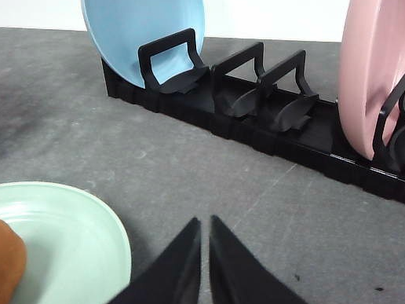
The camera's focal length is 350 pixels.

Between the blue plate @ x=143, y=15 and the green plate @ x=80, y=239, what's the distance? 320 mm
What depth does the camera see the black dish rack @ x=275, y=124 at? 366 mm
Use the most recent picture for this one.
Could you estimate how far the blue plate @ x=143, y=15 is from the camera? 471 mm
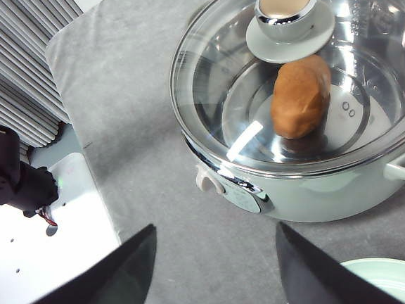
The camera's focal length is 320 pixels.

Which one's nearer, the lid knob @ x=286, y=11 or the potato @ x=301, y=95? the lid knob
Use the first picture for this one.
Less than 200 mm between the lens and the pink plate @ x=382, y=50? no
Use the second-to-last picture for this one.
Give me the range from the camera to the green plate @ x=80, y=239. 269 mm
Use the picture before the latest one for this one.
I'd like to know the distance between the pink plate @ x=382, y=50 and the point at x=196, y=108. 199 mm
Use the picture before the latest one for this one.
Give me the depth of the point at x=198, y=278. 105 mm
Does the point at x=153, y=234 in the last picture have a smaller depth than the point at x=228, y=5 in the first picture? yes
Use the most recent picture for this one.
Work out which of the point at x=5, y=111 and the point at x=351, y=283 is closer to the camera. the point at x=351, y=283
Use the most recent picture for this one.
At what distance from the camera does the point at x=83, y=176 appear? 487 mm
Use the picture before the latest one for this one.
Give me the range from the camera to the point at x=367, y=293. 236 mm
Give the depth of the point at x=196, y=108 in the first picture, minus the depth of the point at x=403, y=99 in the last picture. 116 mm
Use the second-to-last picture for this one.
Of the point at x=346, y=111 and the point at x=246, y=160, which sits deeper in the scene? the point at x=246, y=160
